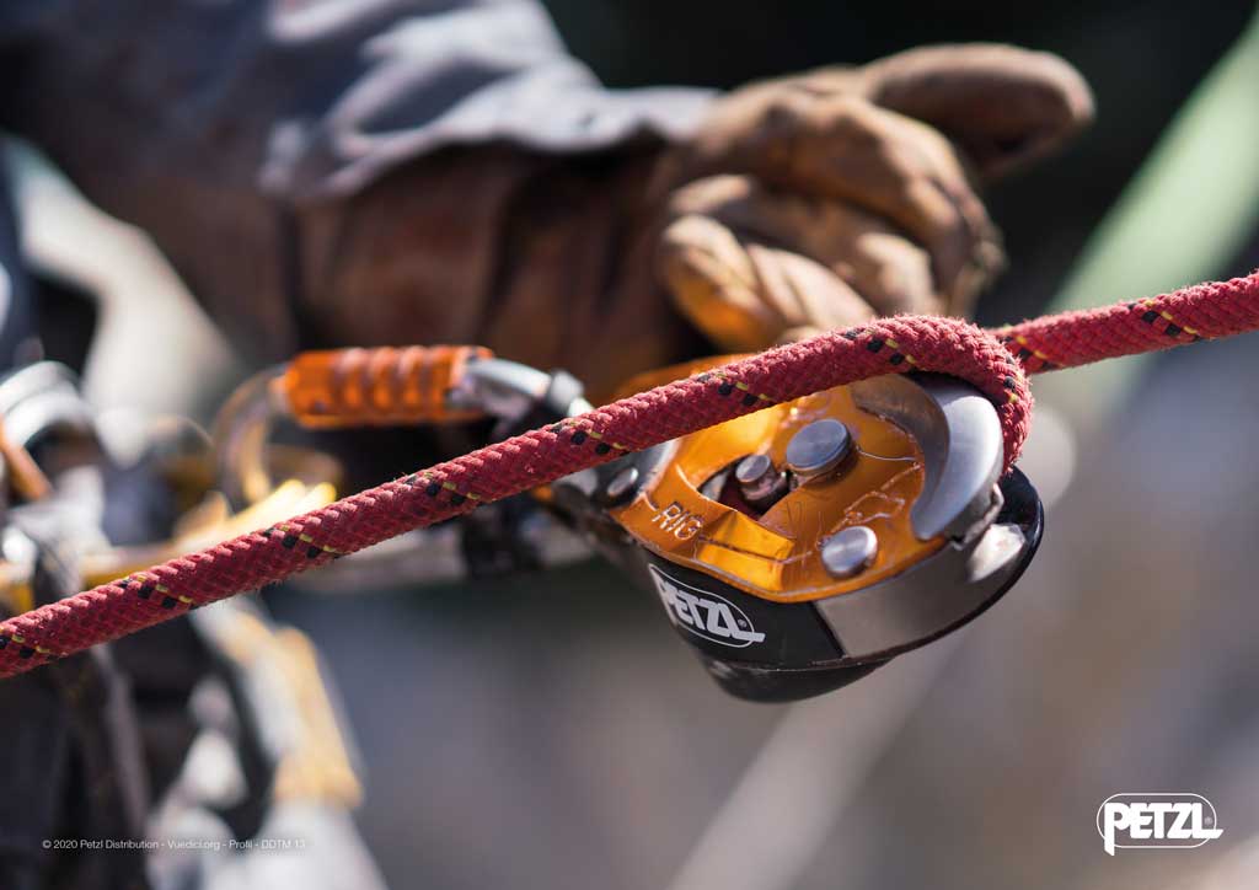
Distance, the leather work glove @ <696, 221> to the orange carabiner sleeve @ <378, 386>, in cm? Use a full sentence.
Measured in 3D, the distance from the leather work glove @ <696, 221> to the orange carabiner sleeve @ <378, 386> is 9.6 cm.
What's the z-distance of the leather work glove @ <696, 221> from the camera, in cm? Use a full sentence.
The distance between the lens and the leather work glove @ <696, 221> is 51.0 cm.
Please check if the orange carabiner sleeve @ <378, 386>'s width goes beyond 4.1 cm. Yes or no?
no
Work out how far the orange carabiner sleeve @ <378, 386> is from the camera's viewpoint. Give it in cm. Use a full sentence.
From the viewpoint of this photo, the orange carabiner sleeve @ <378, 386> is 47.7 cm away.
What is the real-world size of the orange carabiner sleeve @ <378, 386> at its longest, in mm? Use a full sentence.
Judging from the image, the orange carabiner sleeve @ <378, 386> is about 54 mm long.
